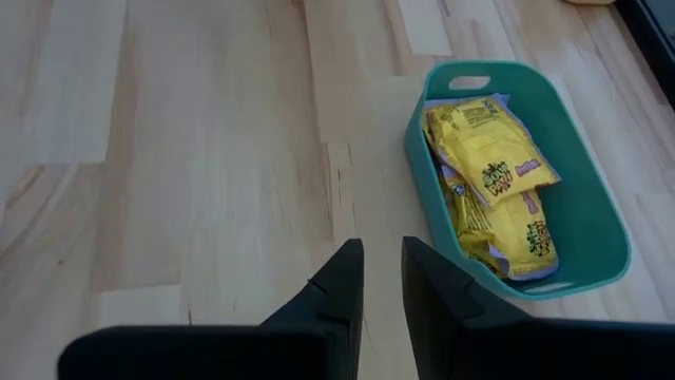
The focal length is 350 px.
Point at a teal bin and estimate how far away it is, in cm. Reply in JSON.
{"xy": [586, 228], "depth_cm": 22.2}
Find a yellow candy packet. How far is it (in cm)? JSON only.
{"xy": [477, 133], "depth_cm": 23.0}
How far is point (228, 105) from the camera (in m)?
0.24
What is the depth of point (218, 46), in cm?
26.2
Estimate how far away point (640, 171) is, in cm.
31.7
